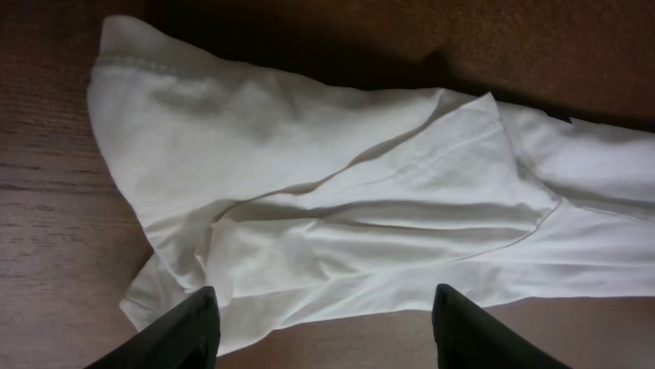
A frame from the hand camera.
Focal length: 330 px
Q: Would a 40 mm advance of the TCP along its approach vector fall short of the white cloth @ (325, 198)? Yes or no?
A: yes
